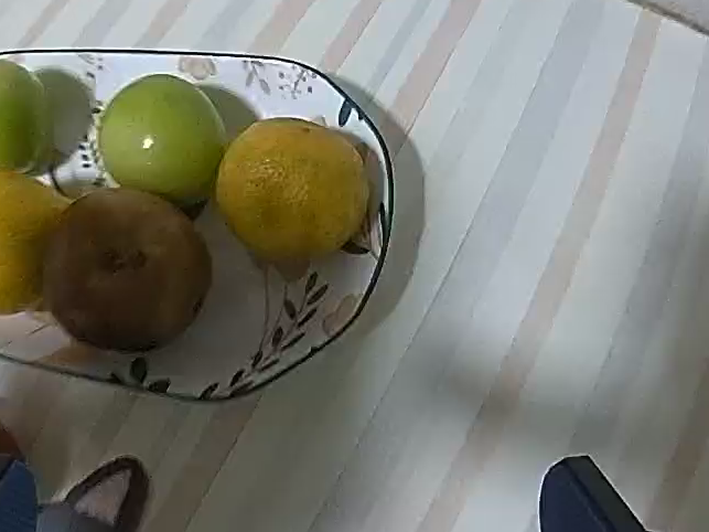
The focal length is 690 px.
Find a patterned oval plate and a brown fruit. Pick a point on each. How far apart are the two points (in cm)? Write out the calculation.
Patterned oval plate: at (290, 363), depth: about 25.6 cm
Brown fruit: at (126, 268), depth: about 24.1 cm
Offset across the image: about 6.9 cm
Depth offset = 25.6 - 24.1 = 1.5 cm
Straight-line distance = sqrt(offset across the image^2 + depth offset^2) = sqrt(6.9^2 + 1.5^2) = 7.1 cm
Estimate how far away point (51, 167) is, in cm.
33.1
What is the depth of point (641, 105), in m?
0.298
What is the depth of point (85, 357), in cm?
27.7
